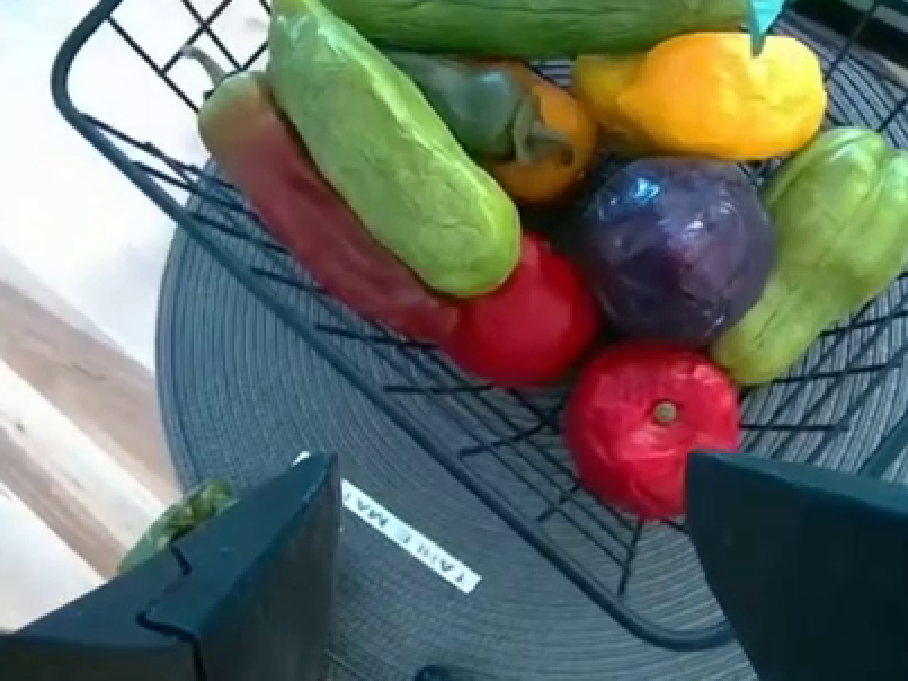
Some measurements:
Relative to the end effector, the cucumber near (393, 138) falls on the left.
Relative to the end effector, the red fruit near (650, 425) falls on the right.
Relative to the end effector, the lemon near (706, 89) falls on the right.
The forward distance from the fingertips along the gripper's pointing direction to the lemon near (706, 89) is 18.0 cm.
Only counting the approach direction, the cucumber near (393, 138) is forward of the fingertip plane by 15.2 cm.
